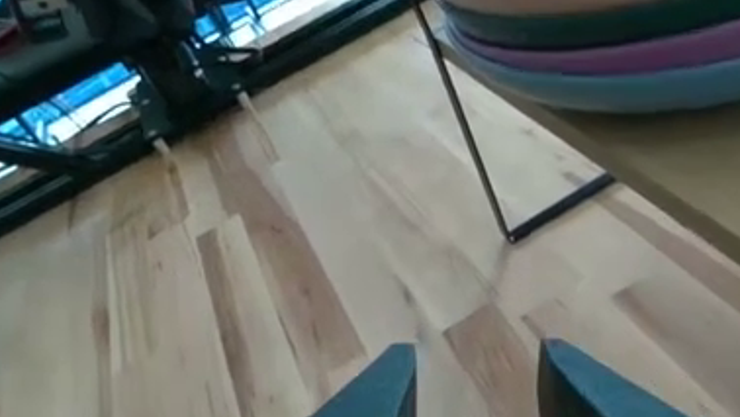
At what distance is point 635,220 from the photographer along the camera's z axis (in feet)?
1.269

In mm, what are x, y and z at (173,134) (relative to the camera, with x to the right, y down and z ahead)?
(-222, -83, 748)

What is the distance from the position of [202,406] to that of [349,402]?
367 mm

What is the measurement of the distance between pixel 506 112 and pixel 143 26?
0.288m

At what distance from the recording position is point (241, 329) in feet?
1.497

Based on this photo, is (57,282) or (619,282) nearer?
(619,282)

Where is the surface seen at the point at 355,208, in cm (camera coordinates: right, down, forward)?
(-1.1, 0.1, 51.5)

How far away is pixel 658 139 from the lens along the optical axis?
211 millimetres

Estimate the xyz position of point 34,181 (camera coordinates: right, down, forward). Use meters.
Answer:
(-0.391, -0.030, 0.774)

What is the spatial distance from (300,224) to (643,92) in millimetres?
369

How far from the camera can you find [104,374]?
48.0 centimetres

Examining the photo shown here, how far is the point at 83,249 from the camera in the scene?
644 mm

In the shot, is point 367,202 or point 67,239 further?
point 67,239

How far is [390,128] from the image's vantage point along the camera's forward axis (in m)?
0.587

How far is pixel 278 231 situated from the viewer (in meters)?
0.531

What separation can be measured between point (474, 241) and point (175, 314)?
0.796 feet

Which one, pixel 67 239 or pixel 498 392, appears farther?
pixel 67 239

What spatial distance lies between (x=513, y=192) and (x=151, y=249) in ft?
1.102

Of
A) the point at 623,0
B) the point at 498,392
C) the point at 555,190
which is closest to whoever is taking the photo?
the point at 623,0

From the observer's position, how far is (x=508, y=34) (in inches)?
8.24

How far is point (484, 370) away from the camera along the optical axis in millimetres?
347

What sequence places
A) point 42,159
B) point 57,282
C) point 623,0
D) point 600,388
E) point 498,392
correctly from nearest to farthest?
point 600,388 < point 623,0 < point 498,392 < point 57,282 < point 42,159

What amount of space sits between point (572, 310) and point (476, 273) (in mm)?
72
